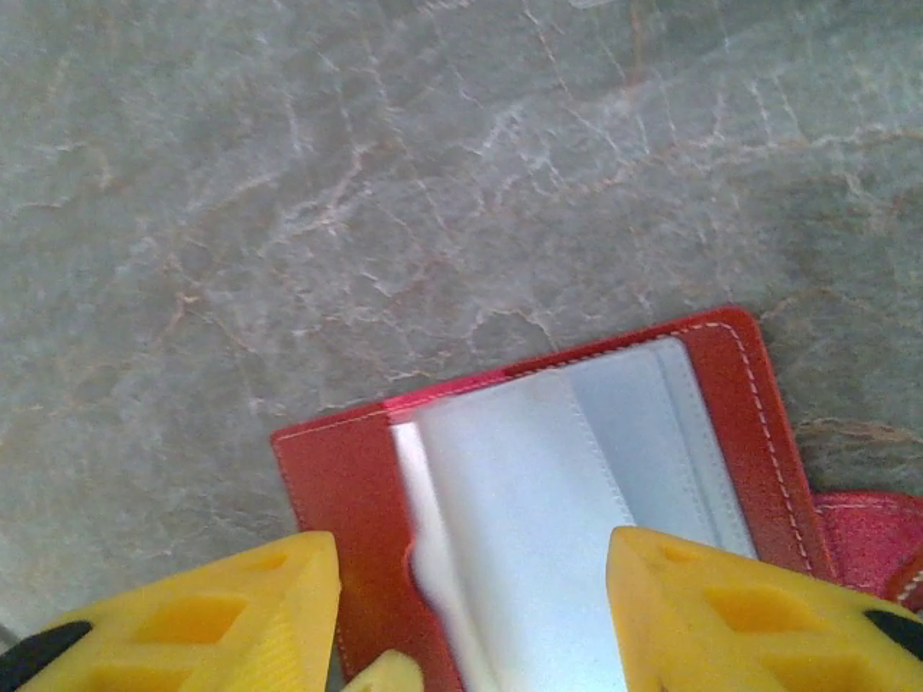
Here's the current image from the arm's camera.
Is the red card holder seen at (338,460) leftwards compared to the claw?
Yes.
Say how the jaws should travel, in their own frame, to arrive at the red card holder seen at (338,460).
Left 0.042 m; down 0.042 m; forward 0.078 m.
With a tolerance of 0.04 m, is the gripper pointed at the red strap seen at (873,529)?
No.
